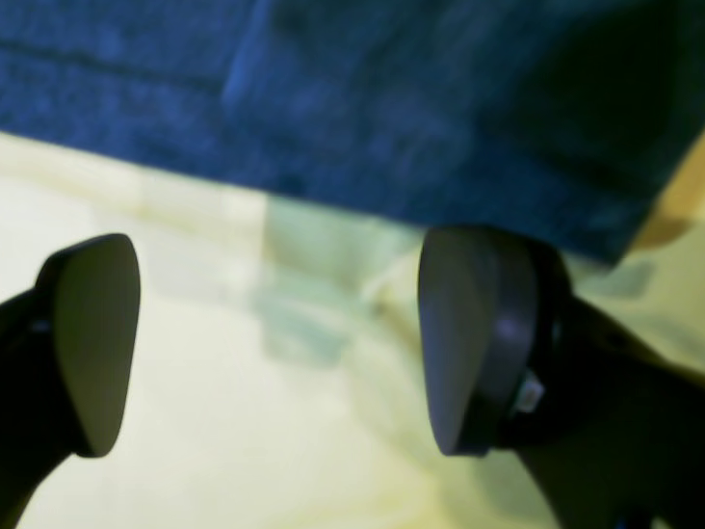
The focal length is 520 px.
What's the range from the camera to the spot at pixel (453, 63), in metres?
0.146m
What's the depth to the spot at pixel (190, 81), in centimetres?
16.6cm
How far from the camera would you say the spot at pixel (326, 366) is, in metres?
0.205m
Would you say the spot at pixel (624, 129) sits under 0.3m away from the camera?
yes
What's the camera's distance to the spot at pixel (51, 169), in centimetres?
19.4cm
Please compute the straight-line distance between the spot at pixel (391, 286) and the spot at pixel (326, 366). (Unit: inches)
1.8in
